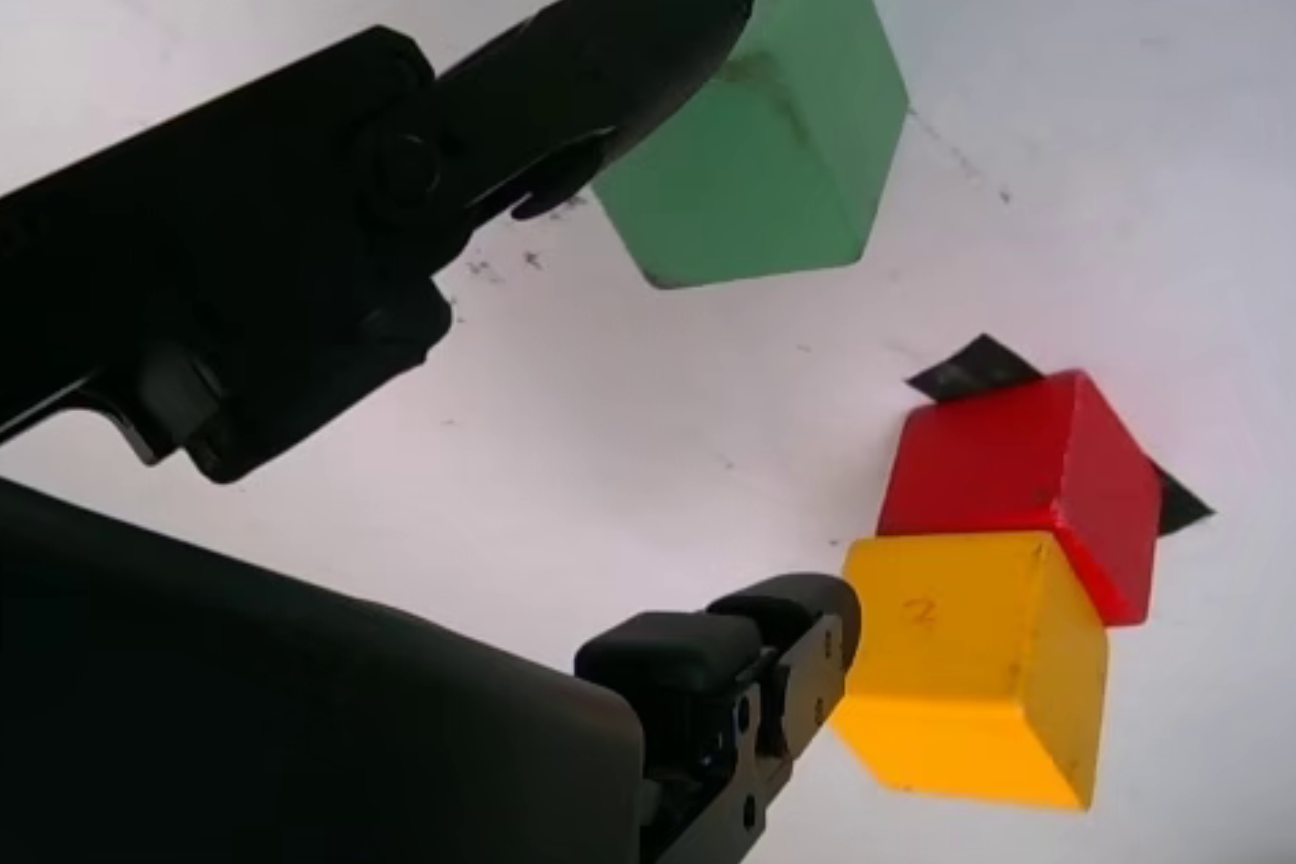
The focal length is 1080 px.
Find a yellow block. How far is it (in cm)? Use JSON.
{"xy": [974, 698], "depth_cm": 22.5}
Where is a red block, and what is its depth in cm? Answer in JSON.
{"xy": [1029, 457], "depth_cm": 25.8}
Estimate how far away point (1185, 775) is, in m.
0.397
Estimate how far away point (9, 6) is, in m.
0.319
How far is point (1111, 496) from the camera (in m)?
0.260
